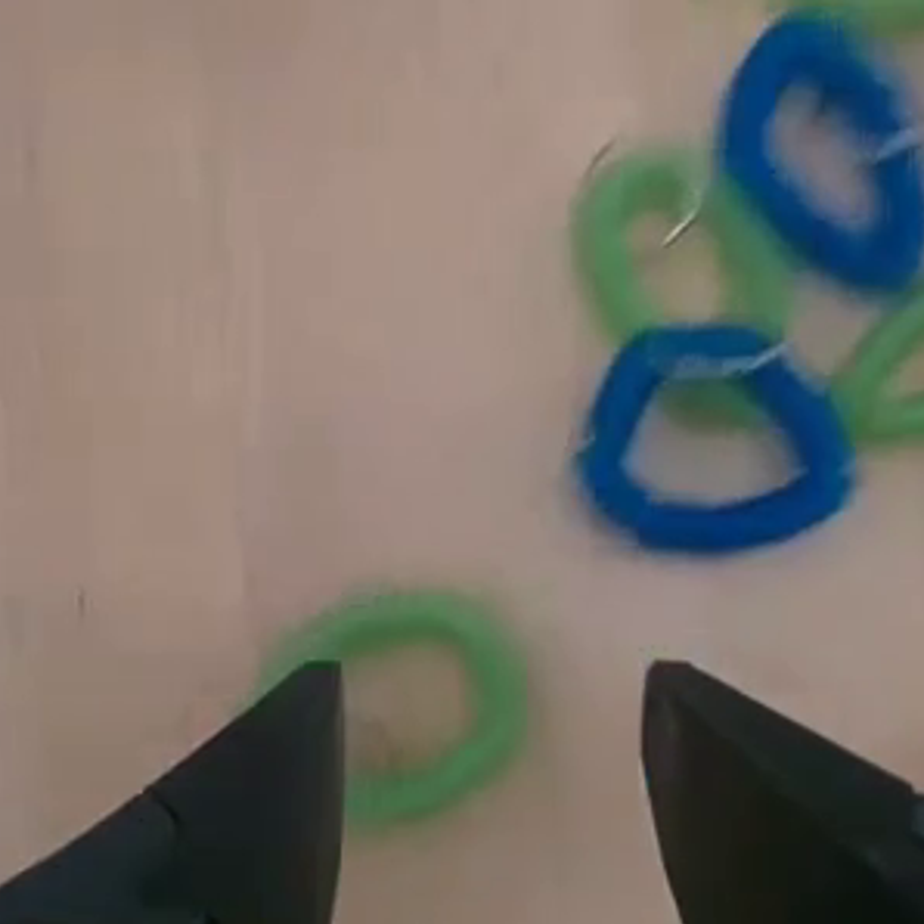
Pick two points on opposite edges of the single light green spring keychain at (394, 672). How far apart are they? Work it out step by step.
True size: about 4.6 cm
Edge pixels: (345, 598), (473, 792)
Size in the image = sqrt((473 - 345)^2 + (792 - 598)^2) = 232 px
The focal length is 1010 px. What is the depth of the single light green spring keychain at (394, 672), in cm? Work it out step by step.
Distance from the camera = focal length * true size / size in the image = 1010 * 4.6 / 232 = 20.0 cm
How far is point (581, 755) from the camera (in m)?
0.202
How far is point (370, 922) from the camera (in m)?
0.199
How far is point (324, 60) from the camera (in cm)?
21.3
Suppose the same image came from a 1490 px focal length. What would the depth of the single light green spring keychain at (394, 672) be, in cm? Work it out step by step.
Distance from the camera = focal length * true size / size in the image = 1490 * 4.6 / 232 = 29.5 cm
